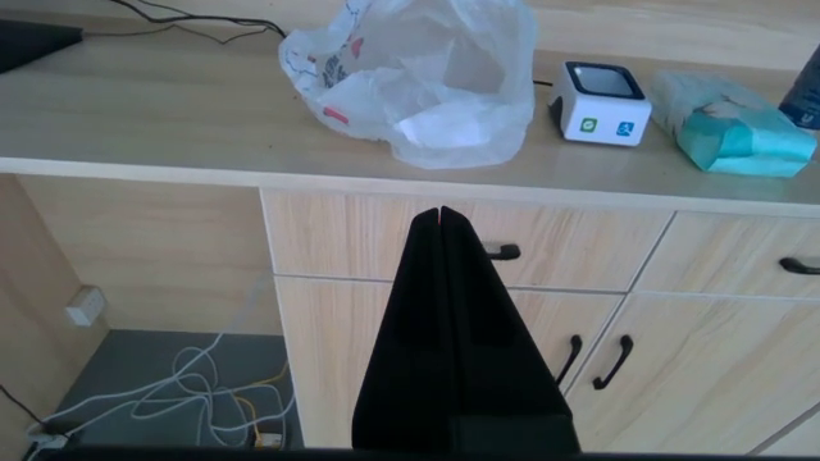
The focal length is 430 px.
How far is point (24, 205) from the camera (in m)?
0.98
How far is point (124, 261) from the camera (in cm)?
112.4
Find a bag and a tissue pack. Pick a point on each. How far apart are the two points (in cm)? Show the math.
Bag: pixel (411, 76), depth ≈ 36.5 cm
Tissue pack: pixel (738, 138), depth ≈ 46.7 cm
Gap across the image ≈ 35.5 cm
Depth gap = 46.7 − 36.5 = 10.2 cm
Straight-line distance = √(gap across the image² + depth gap²) = √(35.5² + 10.2²) = 36.9 cm
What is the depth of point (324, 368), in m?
0.64
